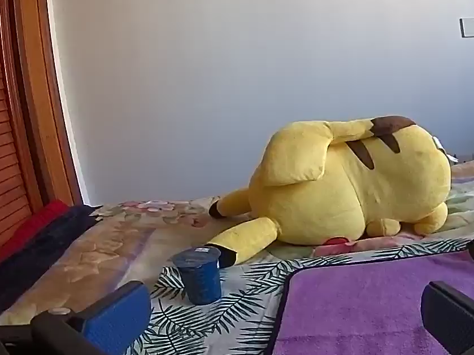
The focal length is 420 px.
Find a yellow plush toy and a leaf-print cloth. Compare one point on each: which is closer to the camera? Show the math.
Yellow plush toy: at (341, 185), depth ≈ 75.9 cm
Leaf-print cloth: at (200, 338), depth ≈ 49.6 cm
Depths: 49.6 < 75.9
Closer: leaf-print cloth
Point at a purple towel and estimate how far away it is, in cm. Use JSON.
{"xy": [374, 315], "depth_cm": 49.3}
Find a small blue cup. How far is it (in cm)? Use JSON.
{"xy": [199, 275], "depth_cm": 56.1}
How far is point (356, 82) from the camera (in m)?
1.739
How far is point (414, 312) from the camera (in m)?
0.482
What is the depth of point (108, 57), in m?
1.753
